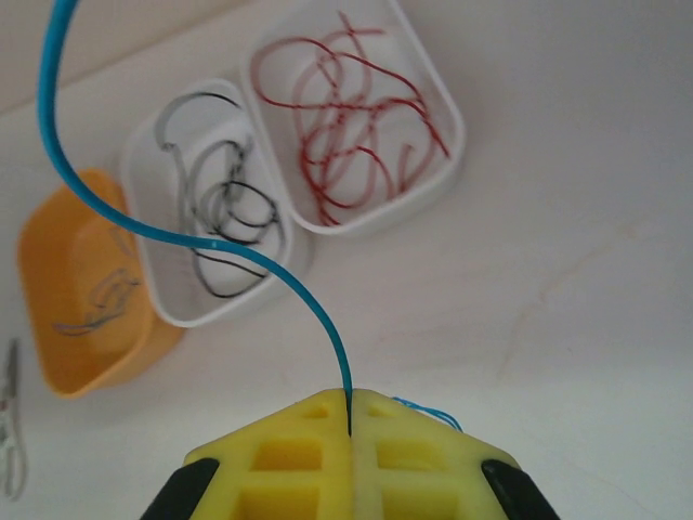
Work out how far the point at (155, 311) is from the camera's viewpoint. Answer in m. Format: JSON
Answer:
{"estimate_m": 0.410}
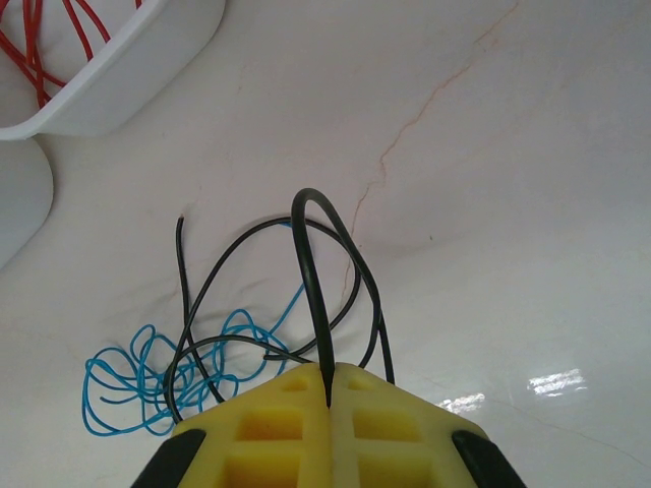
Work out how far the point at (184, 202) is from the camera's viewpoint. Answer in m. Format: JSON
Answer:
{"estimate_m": 0.243}
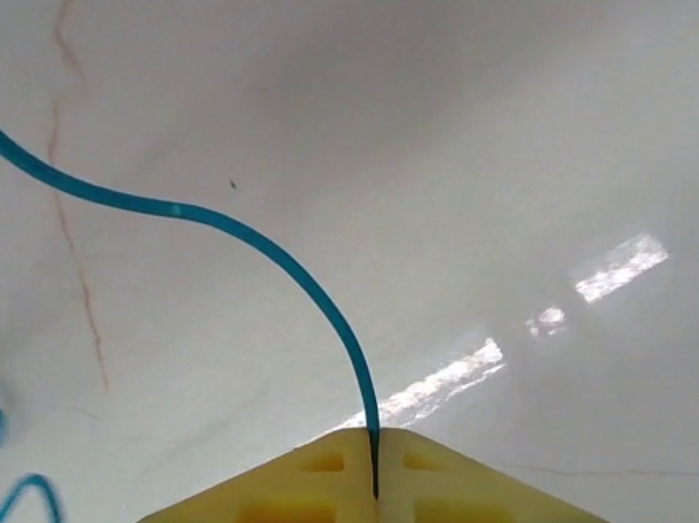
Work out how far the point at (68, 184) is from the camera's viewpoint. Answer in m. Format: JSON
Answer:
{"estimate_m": 0.147}
